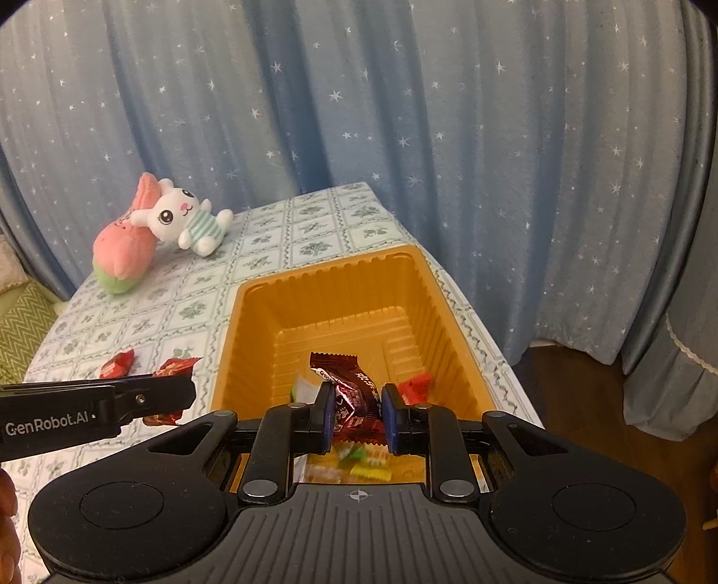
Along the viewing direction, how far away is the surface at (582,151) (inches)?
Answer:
approx. 27.5 inches
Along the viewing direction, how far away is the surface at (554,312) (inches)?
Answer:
approx. 43.2 inches
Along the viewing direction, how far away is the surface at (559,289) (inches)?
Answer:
approx. 40.5 inches
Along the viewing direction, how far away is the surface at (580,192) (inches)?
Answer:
approx. 30.8 inches
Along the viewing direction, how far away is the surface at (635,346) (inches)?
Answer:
approx. 35.8 inches
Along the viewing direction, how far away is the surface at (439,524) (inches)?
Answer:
approx. 1.9 inches
